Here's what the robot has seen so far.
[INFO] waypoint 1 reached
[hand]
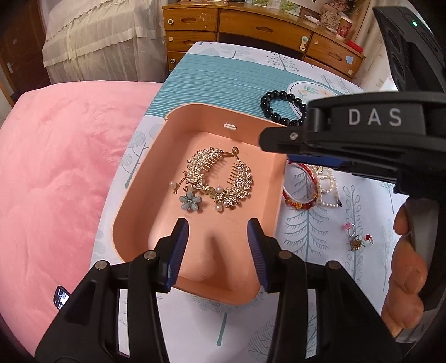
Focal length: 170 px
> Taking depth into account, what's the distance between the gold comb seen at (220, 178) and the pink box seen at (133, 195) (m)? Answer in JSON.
{"estimate_m": 0.095}
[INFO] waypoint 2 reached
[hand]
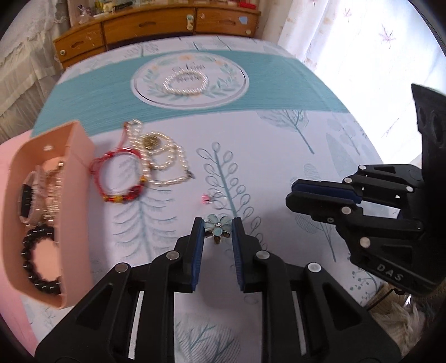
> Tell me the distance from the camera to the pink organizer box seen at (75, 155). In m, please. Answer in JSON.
{"estimate_m": 0.118}
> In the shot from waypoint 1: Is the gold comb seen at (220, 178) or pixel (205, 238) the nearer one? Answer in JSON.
{"estimate": "pixel (205, 238)"}
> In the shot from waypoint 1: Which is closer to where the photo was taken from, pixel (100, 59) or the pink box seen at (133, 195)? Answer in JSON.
{"estimate": "pink box seen at (133, 195)"}
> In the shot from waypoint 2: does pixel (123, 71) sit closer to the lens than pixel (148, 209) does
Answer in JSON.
{"estimate": false}
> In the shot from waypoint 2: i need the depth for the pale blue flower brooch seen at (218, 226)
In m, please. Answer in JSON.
{"estimate_m": 0.131}
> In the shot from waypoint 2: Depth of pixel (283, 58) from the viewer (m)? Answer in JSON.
{"estimate_m": 0.379}
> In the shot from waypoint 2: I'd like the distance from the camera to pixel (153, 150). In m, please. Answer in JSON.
{"estimate_m": 0.183}
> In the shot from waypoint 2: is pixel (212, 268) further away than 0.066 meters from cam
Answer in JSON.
{"estimate": true}
